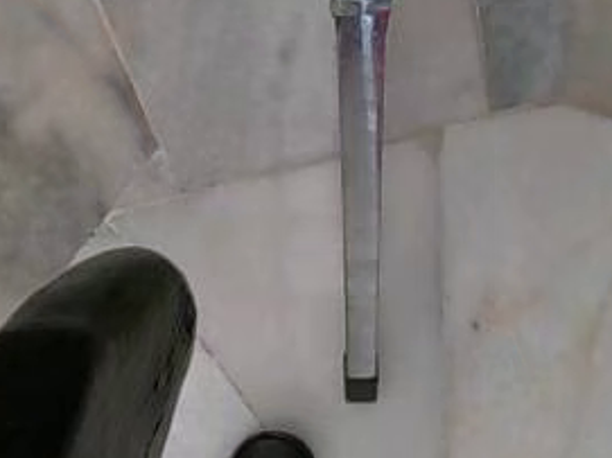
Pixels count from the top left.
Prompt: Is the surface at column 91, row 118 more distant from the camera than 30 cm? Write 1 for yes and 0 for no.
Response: 1

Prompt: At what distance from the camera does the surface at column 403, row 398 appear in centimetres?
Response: About 63.8 cm from the camera.

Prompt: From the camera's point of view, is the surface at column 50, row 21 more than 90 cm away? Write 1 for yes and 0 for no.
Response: 0

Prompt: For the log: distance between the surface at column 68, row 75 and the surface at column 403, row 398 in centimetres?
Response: 33.3 cm

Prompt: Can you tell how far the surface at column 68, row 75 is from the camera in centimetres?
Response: Around 66.4 cm.

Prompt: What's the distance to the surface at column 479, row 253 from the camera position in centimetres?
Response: About 64.3 cm.

